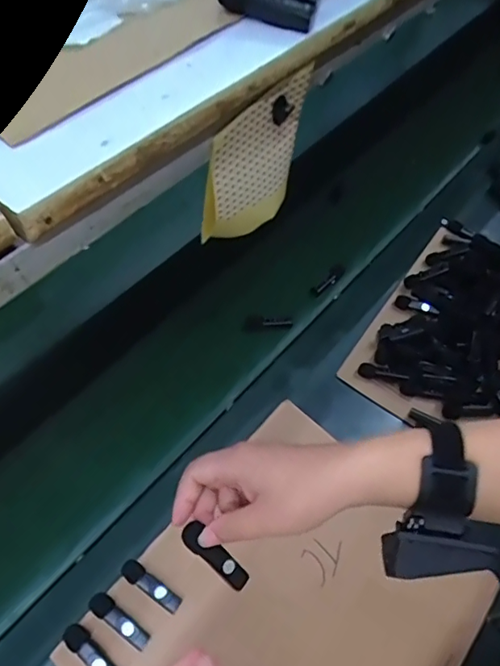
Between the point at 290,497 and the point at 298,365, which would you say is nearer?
the point at 290,497

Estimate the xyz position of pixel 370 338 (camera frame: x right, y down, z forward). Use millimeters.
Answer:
(173, 8, 757)

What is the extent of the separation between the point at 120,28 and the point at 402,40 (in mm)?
987

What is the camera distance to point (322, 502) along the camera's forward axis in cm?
35.1

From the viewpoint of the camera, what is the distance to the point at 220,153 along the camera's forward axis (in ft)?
1.09

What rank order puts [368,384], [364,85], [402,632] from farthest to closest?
[364,85], [368,384], [402,632]

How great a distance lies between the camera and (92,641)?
48.6 cm

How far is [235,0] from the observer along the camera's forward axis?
337 millimetres

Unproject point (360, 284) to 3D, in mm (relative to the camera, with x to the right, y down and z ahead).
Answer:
(170, -75, 812)

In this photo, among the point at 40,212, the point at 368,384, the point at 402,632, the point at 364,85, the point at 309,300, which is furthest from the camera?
the point at 364,85

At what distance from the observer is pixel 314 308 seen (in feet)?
2.57

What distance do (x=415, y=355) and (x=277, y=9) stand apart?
1.598 feet

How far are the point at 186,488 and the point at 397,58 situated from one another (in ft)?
3.67

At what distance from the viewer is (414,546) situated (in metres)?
0.34

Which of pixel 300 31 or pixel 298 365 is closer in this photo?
pixel 300 31

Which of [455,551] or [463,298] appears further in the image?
[463,298]

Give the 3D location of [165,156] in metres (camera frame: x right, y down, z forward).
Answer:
(-0.045, -0.096, 0.284)

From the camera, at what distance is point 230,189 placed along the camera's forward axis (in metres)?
0.37

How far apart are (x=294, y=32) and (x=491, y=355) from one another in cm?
52.1

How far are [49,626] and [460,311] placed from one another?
63.5cm

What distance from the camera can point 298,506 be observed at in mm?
352

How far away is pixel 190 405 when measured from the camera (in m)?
0.78

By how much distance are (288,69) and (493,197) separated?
74.8cm
